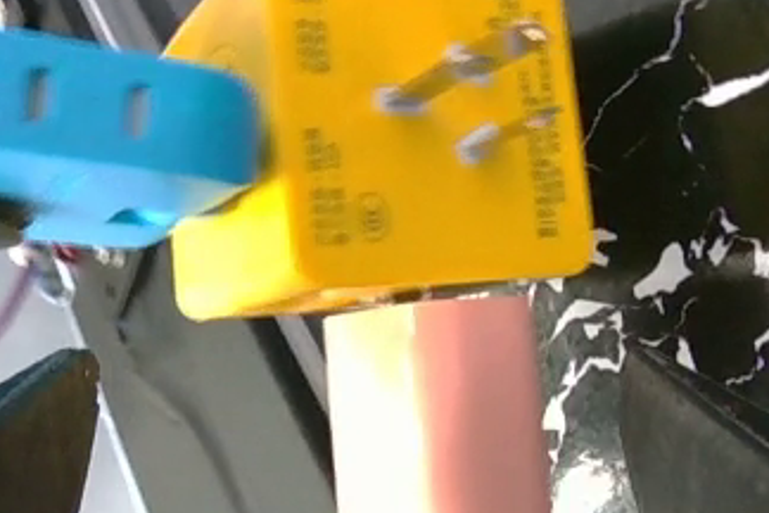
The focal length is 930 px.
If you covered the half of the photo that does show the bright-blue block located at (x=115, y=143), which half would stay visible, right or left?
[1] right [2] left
[1]

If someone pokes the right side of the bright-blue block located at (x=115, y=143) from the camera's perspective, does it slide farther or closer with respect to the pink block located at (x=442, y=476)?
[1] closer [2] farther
[2]

